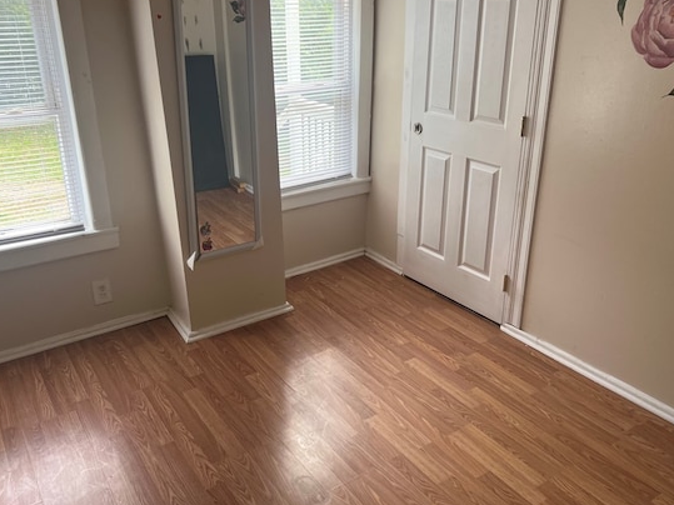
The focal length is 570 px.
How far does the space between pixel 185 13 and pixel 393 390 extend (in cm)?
175

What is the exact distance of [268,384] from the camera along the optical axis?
7.97 ft

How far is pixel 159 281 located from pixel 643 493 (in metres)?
2.24

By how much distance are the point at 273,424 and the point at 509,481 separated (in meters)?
0.87

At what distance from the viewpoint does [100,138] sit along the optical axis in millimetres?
2476

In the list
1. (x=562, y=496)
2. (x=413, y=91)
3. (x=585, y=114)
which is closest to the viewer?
(x=562, y=496)

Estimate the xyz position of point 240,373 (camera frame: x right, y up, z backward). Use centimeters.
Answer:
(-42, -53, -250)

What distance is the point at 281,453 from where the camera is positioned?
2.06 m

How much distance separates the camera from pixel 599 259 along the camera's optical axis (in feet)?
7.68

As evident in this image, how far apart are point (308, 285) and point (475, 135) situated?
1254 millimetres

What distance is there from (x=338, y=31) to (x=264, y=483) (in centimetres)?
231

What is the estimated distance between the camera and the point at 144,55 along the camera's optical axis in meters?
2.33

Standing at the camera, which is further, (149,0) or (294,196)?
(294,196)

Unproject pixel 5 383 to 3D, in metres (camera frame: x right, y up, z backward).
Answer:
(-1.42, -0.56, -2.41)

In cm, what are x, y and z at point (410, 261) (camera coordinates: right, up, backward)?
(43, -5, -331)

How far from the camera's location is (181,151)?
7.85ft

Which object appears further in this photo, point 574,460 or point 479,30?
point 479,30

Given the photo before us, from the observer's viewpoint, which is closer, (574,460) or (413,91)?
(574,460)

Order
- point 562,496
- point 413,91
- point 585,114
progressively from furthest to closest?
point 413,91 → point 585,114 → point 562,496

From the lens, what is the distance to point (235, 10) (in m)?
2.33

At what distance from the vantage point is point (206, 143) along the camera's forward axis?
2449 mm

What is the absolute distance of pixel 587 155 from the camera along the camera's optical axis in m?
2.27

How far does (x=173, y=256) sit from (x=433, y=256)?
4.55ft
